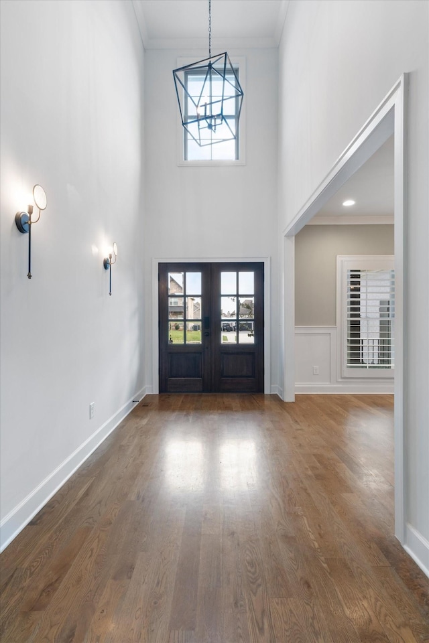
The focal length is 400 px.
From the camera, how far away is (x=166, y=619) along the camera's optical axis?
1.50m

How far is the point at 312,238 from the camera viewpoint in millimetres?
6137

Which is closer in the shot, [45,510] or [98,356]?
[45,510]

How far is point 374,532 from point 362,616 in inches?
26.1

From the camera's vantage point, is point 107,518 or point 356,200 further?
point 356,200

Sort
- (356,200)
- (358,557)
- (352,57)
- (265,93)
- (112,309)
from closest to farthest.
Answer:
(358,557) < (352,57) < (112,309) < (356,200) < (265,93)

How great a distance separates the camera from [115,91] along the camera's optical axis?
4355mm

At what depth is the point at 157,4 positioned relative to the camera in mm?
5387

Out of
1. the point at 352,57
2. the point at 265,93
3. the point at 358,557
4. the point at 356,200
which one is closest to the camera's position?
the point at 358,557

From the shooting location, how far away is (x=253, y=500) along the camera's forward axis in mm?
2500

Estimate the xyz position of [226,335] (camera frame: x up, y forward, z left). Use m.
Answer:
(-0.21, 6.15, -0.18)

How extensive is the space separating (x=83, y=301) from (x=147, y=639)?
2.41 meters

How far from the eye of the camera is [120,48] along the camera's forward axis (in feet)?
15.1

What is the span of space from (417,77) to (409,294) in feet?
3.20

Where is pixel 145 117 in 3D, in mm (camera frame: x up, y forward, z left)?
(3086, 6066, 1039)

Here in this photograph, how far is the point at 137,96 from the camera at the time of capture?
550cm

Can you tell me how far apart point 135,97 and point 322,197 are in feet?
10.9

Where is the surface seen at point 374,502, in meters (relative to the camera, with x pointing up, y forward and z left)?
(-1.11, 2.47, -0.98)

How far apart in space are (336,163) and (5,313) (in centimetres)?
246

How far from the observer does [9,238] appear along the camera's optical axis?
83.7 inches

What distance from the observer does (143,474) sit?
293 cm

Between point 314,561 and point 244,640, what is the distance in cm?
58
